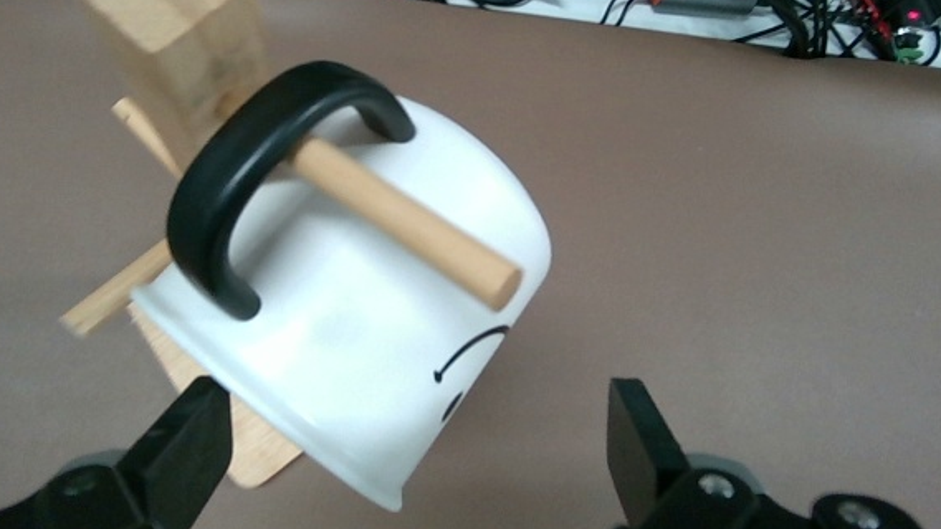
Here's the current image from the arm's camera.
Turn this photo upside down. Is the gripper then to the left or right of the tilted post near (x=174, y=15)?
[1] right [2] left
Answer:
[2]
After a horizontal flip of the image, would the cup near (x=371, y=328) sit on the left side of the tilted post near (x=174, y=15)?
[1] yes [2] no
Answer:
[1]
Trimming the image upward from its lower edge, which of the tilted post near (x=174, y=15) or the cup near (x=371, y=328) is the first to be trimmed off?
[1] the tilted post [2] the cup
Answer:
[2]
